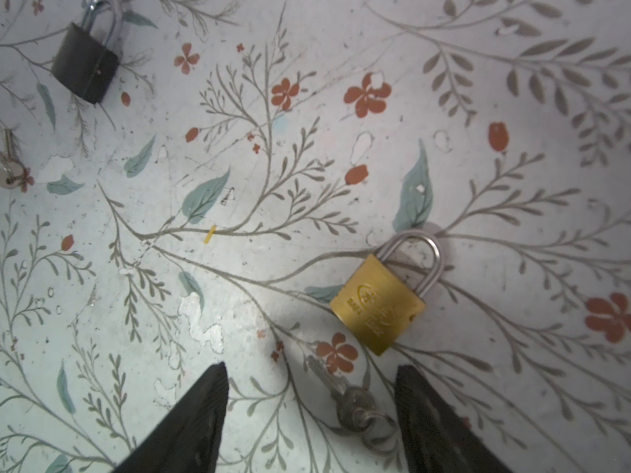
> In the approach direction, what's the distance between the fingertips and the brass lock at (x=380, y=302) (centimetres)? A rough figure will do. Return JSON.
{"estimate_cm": 1}
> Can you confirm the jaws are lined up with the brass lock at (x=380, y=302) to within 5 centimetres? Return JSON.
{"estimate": true}
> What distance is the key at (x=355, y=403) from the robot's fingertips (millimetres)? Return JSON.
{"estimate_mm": 23}
